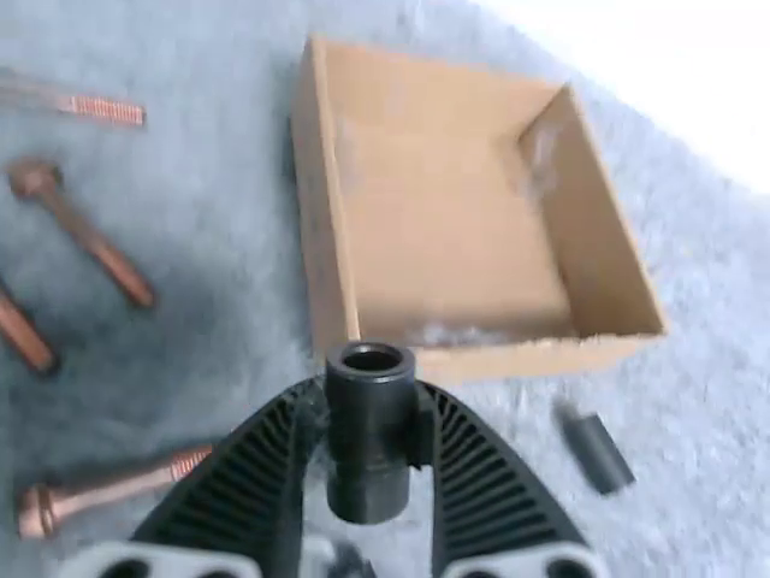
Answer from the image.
the black sleeve seen at (369, 463) physical width: 22 millimeters.
greater camera distance (the black sleeve seen at (369, 463), the cardboard box seen at (456, 230)): The cardboard box.
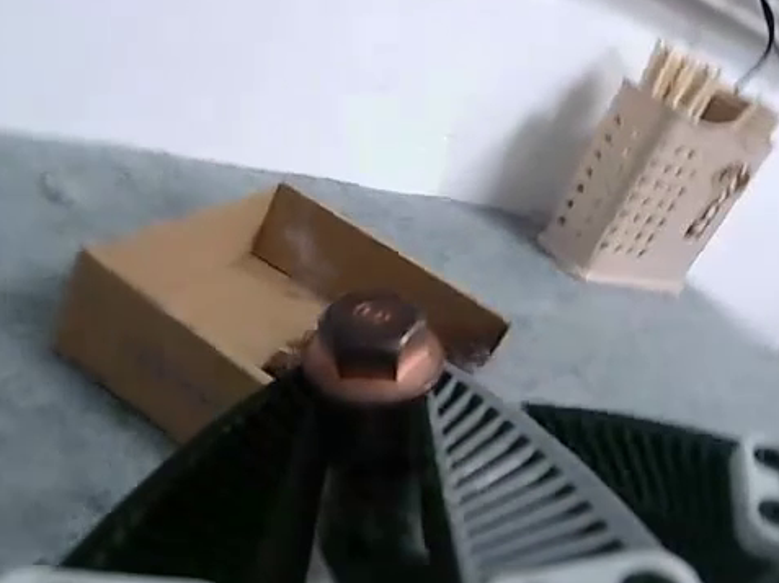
the beige perforated holder seen at (660, 186) physical width: 133 millimeters.
